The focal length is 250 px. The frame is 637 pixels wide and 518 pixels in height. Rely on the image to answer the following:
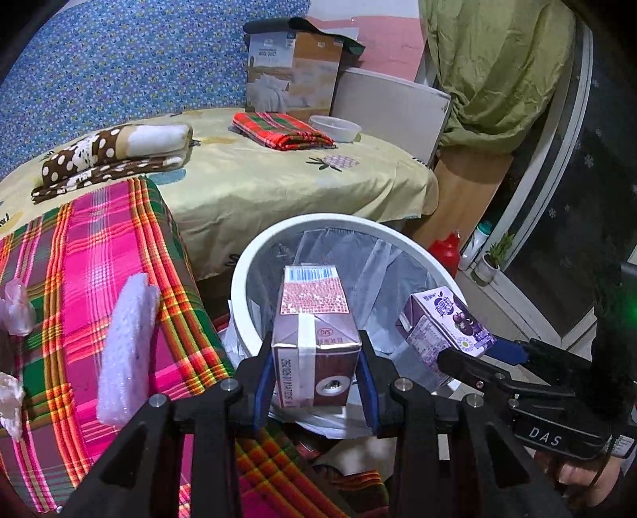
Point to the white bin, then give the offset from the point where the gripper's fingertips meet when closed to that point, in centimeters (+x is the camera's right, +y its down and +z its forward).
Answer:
(254, 271), offset (-5.8, -3.8, 10.1)

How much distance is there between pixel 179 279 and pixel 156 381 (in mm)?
95

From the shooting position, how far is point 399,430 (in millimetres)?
62

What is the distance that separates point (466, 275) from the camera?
38.20 inches

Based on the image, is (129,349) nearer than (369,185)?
Yes

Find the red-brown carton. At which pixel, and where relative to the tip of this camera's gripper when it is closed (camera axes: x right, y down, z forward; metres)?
(314, 351), offset (0.000, -0.005, -0.037)

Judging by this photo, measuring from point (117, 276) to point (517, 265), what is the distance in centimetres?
131.0

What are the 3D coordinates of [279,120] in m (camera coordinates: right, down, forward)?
(-0.142, -0.615, 0.832)

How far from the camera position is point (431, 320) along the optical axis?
0.525 ft

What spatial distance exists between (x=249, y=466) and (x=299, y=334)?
0.09 metres

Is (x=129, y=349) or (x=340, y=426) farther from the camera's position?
(x=340, y=426)

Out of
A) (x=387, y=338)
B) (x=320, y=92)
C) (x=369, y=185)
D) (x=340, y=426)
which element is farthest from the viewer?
(x=320, y=92)

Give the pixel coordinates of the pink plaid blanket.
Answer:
(99,255)

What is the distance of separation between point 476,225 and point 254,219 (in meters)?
0.89

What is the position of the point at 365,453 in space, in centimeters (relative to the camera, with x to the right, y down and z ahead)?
(13.6, 48.3, 52.6)

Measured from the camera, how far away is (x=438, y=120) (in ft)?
2.45

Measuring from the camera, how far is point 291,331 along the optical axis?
10.0cm

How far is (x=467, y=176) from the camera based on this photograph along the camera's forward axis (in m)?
0.81

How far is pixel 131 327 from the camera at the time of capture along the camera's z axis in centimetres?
12.0

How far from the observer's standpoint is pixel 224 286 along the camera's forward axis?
56.7 cm

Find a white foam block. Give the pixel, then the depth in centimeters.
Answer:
(127, 351), 10.7 centimeters
